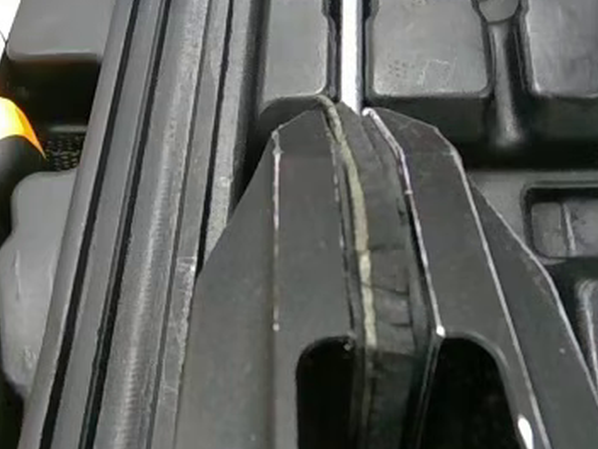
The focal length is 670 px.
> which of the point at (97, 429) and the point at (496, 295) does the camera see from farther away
point at (97, 429)
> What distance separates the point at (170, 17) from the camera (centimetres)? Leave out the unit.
11.5
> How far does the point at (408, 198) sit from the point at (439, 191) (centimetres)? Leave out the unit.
0.4
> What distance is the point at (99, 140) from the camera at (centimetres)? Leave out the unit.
10.3
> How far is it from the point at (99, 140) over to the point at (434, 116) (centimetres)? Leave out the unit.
5.4
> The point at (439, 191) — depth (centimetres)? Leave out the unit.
7.2
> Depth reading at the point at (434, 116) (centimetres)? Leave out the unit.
11.1
